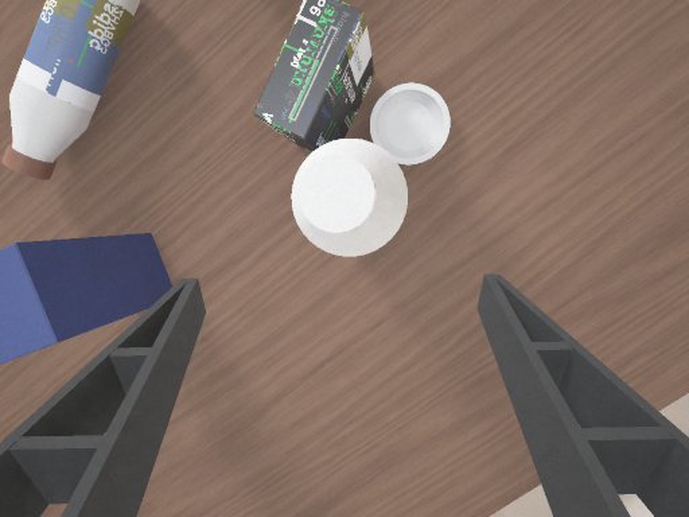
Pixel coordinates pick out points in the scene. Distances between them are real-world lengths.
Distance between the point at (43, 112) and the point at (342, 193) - 0.24 meters
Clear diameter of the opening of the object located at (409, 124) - 0.05 meters
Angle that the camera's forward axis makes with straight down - 9 degrees
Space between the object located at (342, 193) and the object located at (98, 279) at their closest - 0.13 meters
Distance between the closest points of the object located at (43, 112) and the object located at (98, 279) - 0.06 meters
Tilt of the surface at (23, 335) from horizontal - 0 degrees
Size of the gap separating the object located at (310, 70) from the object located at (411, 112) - 0.01 meters
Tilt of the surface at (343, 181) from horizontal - 0 degrees
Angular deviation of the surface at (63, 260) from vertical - 0 degrees
